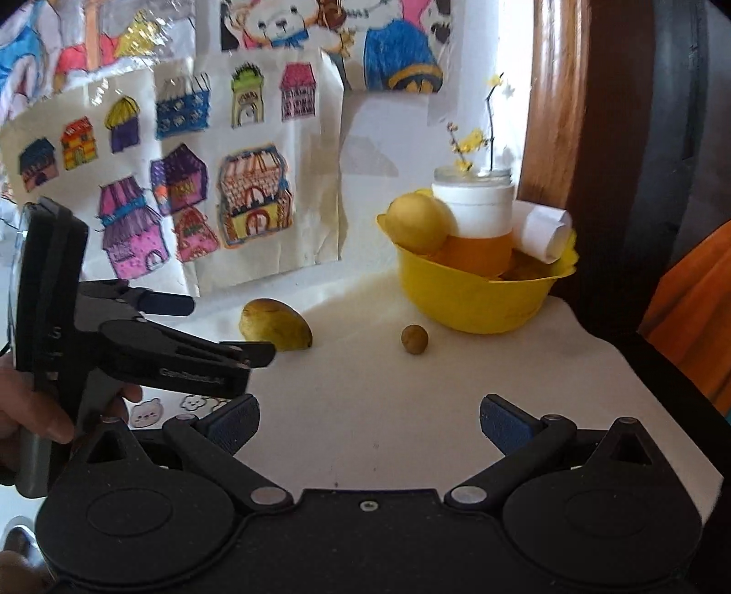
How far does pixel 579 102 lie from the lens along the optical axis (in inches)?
10.59

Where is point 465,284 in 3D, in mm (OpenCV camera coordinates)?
(83, -27, 287)

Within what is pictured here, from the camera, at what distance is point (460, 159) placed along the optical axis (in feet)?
1.119

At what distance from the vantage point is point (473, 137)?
1.130 feet

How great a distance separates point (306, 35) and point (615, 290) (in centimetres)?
61.6

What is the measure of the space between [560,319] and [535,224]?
127mm

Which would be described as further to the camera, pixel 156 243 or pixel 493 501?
pixel 156 243

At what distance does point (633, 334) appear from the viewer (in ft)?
1.594

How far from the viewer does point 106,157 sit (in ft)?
0.757

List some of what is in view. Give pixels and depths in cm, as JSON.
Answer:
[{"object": "yellow bowl", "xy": [474, 301], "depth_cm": 30.2}, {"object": "small brown round fruit", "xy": [415, 337], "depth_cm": 33.1}]

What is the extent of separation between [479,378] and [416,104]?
0.315 meters

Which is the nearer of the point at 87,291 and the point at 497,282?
the point at 87,291

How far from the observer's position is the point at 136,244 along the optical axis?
0.978ft

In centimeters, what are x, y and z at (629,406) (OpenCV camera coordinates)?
(26.7, 9.4, 26.7)

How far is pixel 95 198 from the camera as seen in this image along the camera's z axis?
0.248 metres

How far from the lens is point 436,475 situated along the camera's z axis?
0.774 feet

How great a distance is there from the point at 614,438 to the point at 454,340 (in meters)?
0.287

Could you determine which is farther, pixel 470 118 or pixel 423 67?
pixel 470 118
